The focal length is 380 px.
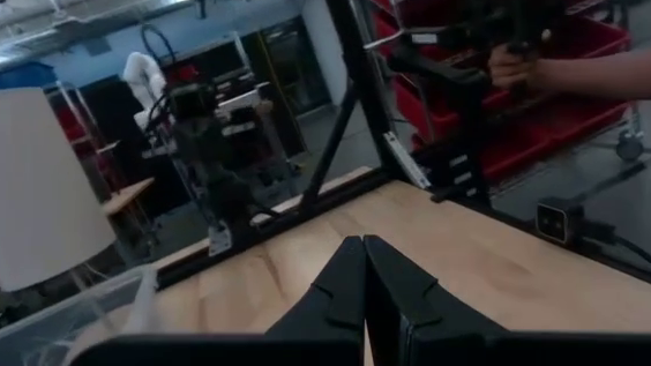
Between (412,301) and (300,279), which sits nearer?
(412,301)

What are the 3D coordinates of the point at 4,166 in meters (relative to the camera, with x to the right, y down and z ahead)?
(-0.411, -0.021, 0.469)

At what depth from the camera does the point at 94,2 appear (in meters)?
3.954

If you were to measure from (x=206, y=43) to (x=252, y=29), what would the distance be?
0.559 meters

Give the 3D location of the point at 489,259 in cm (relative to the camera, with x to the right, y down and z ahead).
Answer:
(20.8, 9.7, 47.2)

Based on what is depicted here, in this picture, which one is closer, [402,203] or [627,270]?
[627,270]

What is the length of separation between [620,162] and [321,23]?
355.0 centimetres

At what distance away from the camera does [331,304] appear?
0.216 ft

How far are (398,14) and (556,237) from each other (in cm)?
133.1

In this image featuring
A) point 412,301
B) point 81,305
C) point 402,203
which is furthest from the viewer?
point 402,203

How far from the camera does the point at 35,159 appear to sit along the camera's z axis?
497mm

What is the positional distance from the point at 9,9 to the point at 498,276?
503.3 cm

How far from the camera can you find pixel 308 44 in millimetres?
4574

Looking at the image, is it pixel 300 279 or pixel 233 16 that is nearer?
pixel 300 279

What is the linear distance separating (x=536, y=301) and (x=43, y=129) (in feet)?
2.148

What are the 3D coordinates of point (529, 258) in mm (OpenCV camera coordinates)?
(246, 91, 449)

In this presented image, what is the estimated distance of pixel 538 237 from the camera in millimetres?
477

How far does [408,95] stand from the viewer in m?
1.861

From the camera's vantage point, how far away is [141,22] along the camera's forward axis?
4171 mm

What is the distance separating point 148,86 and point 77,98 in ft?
5.092

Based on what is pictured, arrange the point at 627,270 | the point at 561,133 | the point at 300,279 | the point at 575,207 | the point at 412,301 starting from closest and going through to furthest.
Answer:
1. the point at 412,301
2. the point at 627,270
3. the point at 575,207
4. the point at 300,279
5. the point at 561,133

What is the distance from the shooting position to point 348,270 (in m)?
0.081

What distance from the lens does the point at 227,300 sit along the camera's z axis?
600 mm
